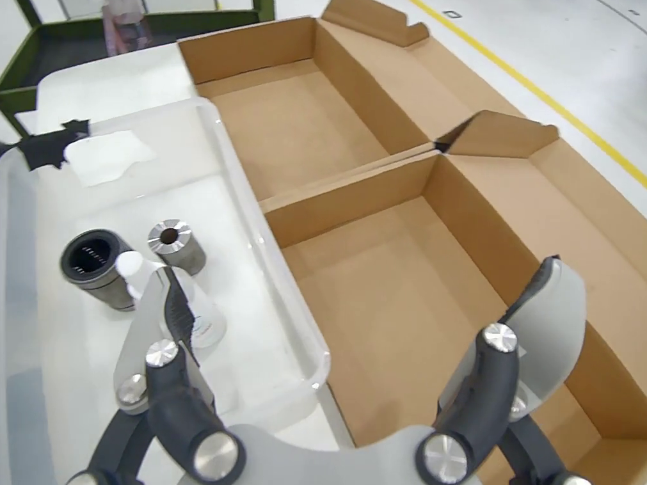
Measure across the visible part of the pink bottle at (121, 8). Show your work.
Actual span ≈ 9.4 cm
Edge pixels: (102, 13), (140, 4)
Apparent span = √((140 - 102)² + (13 - 4)²) = 39 px
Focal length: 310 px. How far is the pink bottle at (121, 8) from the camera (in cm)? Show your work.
Depth = focal length × actual span / apparent span = 310 × 9.4 / 39 = 74.7 cm
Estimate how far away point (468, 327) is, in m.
0.31
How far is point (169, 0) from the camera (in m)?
1.56
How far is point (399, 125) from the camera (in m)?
0.38
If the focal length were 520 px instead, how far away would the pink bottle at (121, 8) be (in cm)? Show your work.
Depth = focal length × actual span / apparent span = 520 × 9.4 / 39 = 125.3 cm
